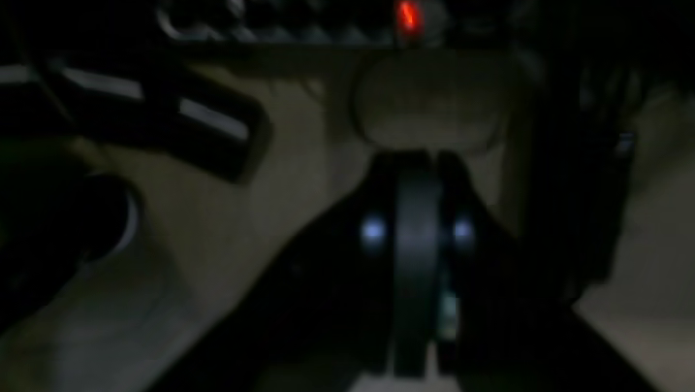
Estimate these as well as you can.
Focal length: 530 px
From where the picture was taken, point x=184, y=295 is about 893 millimetres away.
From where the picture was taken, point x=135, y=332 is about 930 millimetres away.
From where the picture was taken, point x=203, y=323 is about 908 millimetres away.
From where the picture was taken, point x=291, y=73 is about 742 millimetres away.
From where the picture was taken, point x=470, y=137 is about 744 millimetres away.
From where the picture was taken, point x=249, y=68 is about 747 millimetres away.
